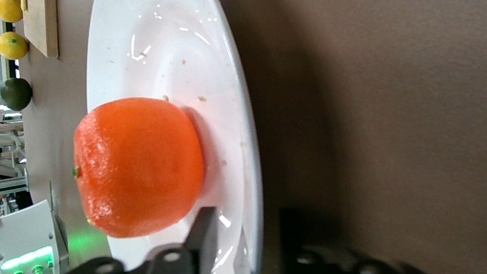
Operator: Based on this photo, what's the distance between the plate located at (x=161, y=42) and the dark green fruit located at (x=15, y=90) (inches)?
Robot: The Euclidean distance from the plate located at (x=161, y=42) to the dark green fruit located at (x=15, y=90) measures 35.1 in.
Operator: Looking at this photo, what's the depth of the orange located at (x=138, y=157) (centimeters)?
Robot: Along the camera's viewing axis, the orange located at (x=138, y=157) is 17.4 cm out.
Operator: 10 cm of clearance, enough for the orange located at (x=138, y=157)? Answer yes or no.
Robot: Yes.
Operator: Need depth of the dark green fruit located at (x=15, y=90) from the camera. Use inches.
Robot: Measured from the camera, the dark green fruit located at (x=15, y=90) is 36.0 in away.
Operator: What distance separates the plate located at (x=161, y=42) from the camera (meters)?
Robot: Relative to the camera, the plate located at (x=161, y=42) sits at a depth of 0.231 m.
